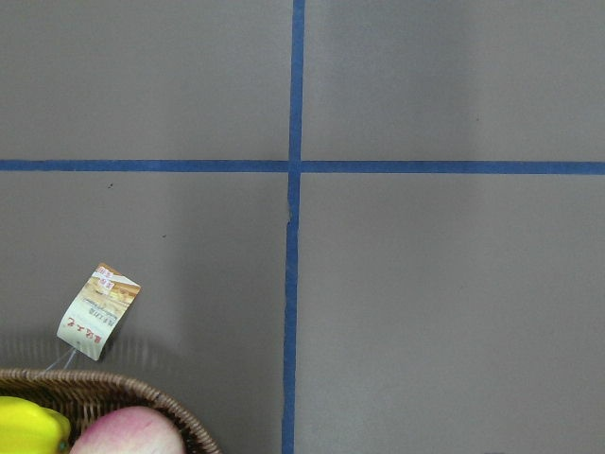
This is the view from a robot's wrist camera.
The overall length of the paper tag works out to 7 centimeters.
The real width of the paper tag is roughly 4 centimeters.
